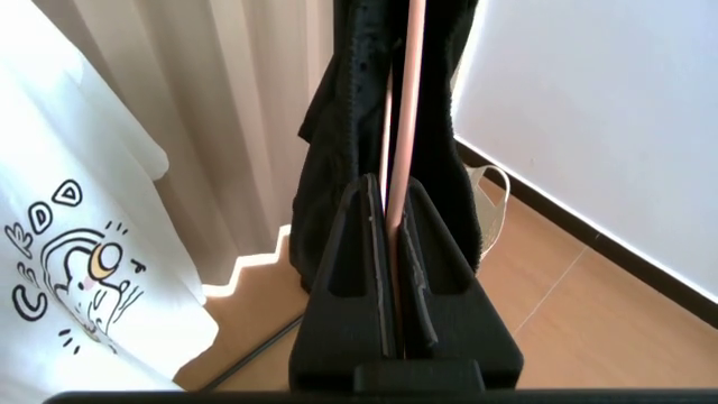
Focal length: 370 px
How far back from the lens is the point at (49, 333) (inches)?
15 inches

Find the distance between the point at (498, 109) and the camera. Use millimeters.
1368 millimeters

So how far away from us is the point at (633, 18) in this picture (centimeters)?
94 centimeters

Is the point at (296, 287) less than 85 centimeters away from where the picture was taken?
Nope

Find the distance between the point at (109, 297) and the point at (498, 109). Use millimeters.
1328 millimeters

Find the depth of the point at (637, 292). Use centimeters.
131 centimeters

